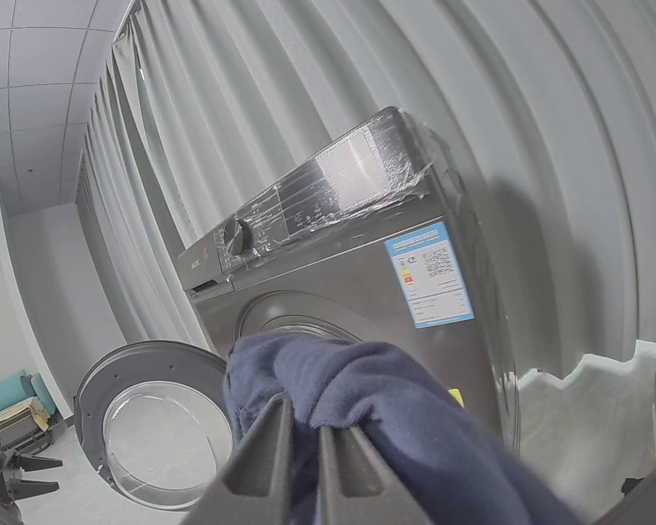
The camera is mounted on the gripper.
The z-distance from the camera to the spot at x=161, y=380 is 46.8 cm.
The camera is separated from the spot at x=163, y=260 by 145.8 cm.
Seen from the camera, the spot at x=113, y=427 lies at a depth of 40.4 cm.
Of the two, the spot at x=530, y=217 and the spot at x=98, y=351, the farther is the spot at x=98, y=351.
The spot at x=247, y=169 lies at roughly 111.9 cm from the camera.
